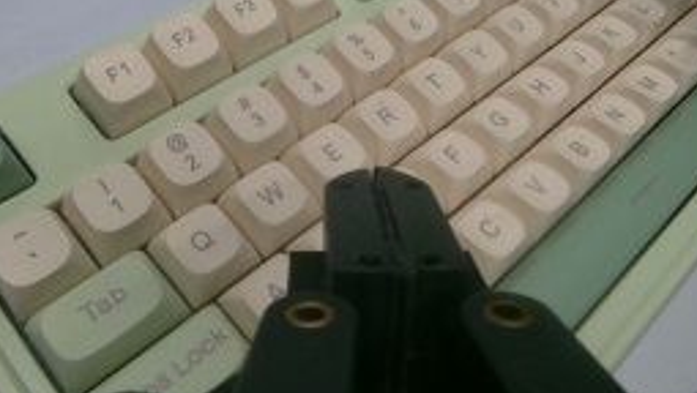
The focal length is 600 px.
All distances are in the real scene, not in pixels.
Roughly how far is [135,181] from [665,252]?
0.127 metres

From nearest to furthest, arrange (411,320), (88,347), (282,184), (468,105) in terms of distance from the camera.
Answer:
(411,320) → (88,347) → (282,184) → (468,105)

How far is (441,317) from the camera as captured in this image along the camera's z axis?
0.251ft

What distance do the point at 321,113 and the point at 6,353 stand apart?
8.6cm

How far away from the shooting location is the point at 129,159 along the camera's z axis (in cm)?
13.6

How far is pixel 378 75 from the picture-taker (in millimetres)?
158

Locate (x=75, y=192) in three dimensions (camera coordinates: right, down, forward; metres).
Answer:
(-0.057, -0.001, 0.121)

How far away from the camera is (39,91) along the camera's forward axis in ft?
0.458

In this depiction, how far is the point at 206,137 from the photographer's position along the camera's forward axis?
134mm

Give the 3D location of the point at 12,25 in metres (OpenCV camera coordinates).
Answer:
(-0.113, -0.057, 0.191)

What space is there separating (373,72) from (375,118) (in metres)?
0.014

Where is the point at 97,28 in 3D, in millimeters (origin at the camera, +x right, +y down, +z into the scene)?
(-86, -57, 195)

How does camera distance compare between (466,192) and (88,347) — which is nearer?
(88,347)

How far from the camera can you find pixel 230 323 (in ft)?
0.395

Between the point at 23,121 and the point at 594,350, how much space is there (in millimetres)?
140

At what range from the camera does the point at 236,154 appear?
0.139 m

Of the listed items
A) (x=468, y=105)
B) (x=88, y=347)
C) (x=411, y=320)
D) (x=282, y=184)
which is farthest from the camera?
(x=468, y=105)

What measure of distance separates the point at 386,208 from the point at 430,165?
0.196 ft

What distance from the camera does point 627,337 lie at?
5.45 inches

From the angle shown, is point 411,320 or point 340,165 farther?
point 340,165

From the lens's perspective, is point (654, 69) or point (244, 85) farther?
point (654, 69)

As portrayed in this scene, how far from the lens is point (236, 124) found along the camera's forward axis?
0.137 m

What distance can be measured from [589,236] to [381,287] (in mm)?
86
